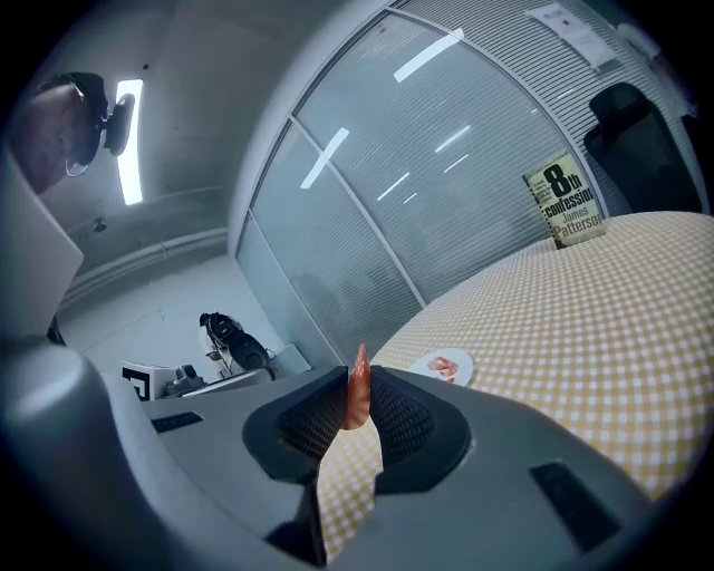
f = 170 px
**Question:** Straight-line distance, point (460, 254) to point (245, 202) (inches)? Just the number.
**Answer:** 82.8

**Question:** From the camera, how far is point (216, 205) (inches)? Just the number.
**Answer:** 77.3

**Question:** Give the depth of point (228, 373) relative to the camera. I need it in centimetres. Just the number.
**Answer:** 173.8

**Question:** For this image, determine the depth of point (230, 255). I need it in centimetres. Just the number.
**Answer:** 230.2

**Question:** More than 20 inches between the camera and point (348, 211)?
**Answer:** yes

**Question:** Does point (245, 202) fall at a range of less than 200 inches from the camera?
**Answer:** yes

